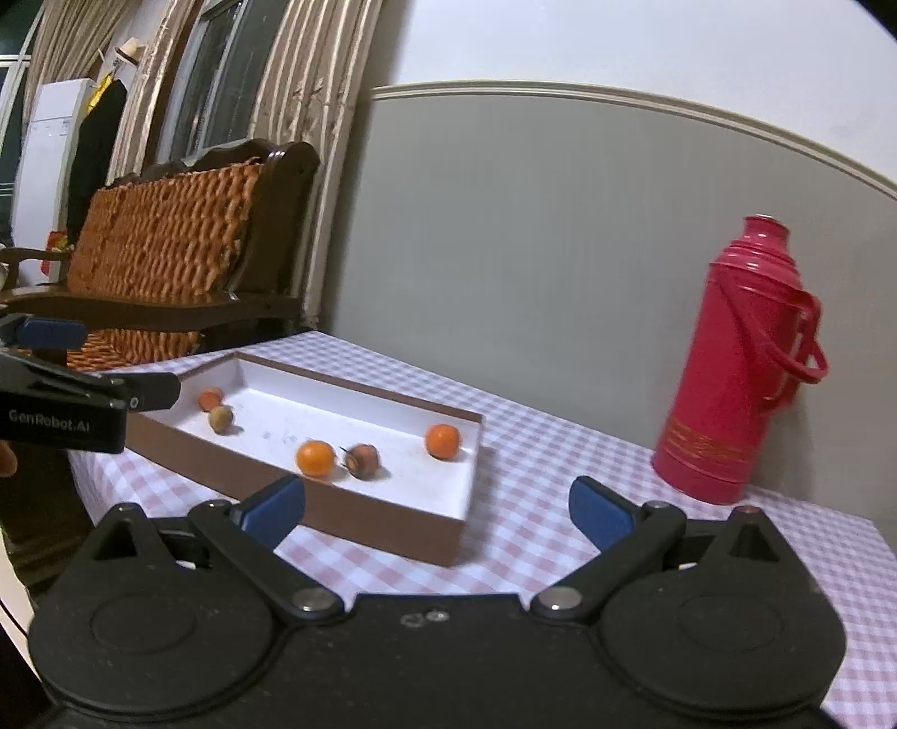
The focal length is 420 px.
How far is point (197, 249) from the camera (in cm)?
77.8
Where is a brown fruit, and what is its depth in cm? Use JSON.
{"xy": [363, 459], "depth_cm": 37.1}
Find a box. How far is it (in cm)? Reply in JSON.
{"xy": [412, 510], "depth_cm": 27.6}
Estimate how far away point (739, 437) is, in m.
0.410
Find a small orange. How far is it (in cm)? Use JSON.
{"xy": [443, 439], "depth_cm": 43.6}
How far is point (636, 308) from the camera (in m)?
0.593
